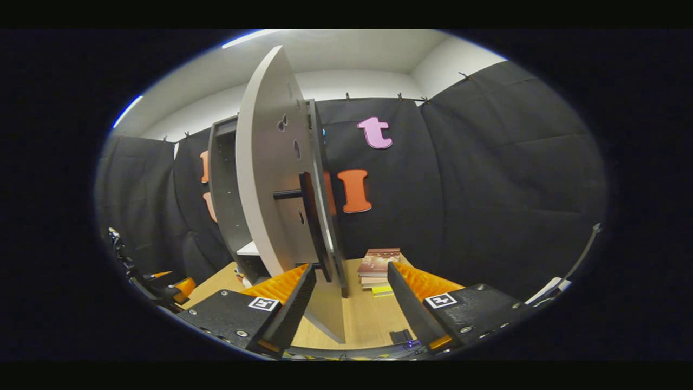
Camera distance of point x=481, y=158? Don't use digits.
seventy-six centimetres
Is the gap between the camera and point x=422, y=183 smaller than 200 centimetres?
yes
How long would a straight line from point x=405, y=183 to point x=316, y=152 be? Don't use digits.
seventy-three centimetres
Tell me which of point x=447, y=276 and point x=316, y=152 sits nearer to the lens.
point x=316, y=152
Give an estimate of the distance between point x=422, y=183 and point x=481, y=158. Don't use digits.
forty-four centimetres
